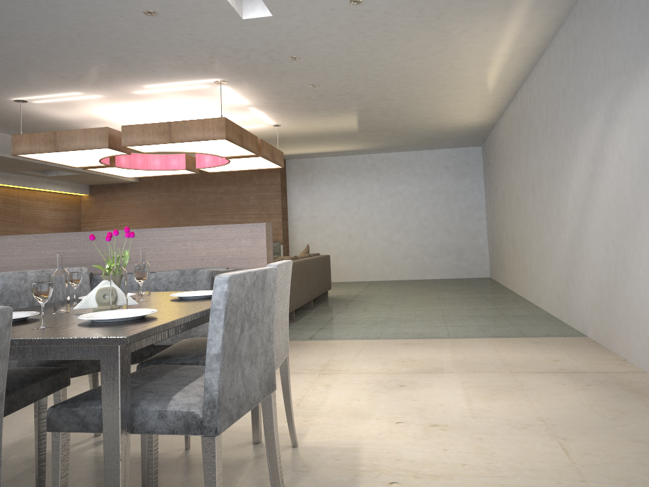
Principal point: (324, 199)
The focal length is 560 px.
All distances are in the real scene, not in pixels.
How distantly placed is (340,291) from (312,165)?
125 inches

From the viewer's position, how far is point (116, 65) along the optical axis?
5104 mm

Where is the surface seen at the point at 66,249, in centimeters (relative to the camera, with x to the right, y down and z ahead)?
(-236, 46, 514)

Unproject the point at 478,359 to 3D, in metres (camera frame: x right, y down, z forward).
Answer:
(1.02, 1.06, 3.73)

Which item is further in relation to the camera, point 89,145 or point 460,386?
point 89,145

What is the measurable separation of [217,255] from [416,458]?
3.09 m

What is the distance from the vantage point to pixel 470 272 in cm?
1066

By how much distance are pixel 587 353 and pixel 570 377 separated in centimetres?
70

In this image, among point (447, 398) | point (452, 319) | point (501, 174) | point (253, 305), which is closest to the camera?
point (253, 305)

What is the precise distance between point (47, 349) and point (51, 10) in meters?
3.27

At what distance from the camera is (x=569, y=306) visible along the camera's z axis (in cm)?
486

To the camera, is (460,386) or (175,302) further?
(460,386)

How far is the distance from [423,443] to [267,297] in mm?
1090

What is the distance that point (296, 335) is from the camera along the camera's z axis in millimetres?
4974

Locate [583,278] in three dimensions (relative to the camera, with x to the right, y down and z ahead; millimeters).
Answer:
(2027, 620, 4386)

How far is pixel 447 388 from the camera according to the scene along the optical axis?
3055mm

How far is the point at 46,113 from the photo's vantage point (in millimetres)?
6732

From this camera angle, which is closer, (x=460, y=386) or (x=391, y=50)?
(x=460, y=386)

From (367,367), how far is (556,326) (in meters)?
2.11

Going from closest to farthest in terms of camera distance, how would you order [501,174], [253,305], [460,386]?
[253,305]
[460,386]
[501,174]

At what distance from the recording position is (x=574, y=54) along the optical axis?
429cm

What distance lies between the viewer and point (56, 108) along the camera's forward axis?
21.4ft

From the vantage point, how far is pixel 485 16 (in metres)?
4.33
